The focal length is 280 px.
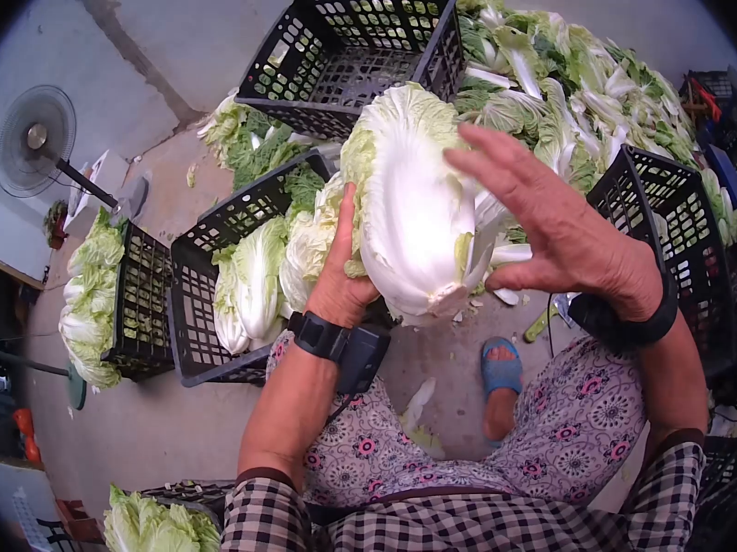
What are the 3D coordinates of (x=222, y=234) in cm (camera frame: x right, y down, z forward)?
(-34.8, -10.0, 60.8)

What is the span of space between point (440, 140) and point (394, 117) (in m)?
0.080

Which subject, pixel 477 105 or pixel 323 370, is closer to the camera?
pixel 323 370

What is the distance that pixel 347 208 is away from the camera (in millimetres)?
257

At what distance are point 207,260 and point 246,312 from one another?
0.713ft

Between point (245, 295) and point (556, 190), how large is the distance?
1.888 feet

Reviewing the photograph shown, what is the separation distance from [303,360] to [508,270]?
19.8 cm

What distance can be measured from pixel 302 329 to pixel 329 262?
0.070 meters

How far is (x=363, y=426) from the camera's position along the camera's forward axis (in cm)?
30.5

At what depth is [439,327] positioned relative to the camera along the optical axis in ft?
2.050

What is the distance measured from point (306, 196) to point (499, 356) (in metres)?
0.515

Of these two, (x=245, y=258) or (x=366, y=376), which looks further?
(x=245, y=258)

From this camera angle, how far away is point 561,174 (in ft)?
1.762

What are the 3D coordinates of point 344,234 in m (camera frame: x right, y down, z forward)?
(-0.022, -0.038, 0.259)

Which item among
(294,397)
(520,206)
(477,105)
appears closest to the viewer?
(520,206)

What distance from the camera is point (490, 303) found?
0.616 metres

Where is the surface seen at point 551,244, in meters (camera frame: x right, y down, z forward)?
(0.120, -0.021, 0.156)

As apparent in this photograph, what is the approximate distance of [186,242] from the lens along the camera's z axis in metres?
0.560

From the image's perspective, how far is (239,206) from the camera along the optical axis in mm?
558

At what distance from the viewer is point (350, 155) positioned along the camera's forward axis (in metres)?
0.279

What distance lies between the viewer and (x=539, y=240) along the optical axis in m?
0.162

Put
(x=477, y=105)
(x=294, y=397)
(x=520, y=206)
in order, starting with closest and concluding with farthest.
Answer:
(x=520, y=206), (x=294, y=397), (x=477, y=105)

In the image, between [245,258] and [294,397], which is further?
[245,258]
